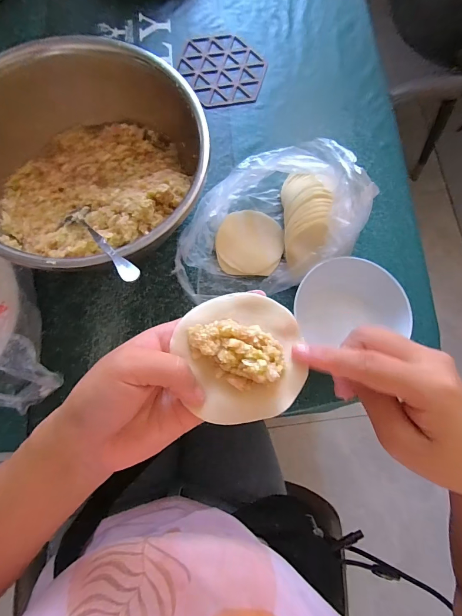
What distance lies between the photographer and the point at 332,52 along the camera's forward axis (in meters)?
0.522

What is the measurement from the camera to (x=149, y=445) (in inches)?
8.07

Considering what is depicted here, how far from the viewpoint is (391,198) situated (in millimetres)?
445

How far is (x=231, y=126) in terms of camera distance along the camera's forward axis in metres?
0.464

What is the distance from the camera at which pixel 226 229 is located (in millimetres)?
407

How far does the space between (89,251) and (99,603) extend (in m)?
0.275

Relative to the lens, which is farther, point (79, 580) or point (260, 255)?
point (260, 255)

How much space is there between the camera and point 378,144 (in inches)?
18.51

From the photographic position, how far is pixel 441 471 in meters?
0.189

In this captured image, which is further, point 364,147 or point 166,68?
point 364,147

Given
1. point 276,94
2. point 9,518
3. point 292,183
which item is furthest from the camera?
point 276,94

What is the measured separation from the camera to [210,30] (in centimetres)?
50.6

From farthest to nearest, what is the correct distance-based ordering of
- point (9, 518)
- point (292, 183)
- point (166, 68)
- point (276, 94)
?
point (276, 94), point (292, 183), point (166, 68), point (9, 518)

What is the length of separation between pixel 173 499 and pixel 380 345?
1.251 feet

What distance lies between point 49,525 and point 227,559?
5.06 inches

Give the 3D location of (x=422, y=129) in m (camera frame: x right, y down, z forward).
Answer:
(0.640, -0.599, 1.116)

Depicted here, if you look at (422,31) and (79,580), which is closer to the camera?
(79,580)

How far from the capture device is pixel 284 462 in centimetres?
112.1

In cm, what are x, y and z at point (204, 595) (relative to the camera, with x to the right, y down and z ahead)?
(-1.8, 19.3, 22.5)

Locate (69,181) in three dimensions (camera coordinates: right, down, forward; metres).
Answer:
(-0.197, -0.154, 0.407)

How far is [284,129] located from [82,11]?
0.359 metres

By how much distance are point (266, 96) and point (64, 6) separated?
13.20 inches

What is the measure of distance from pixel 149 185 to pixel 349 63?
400mm
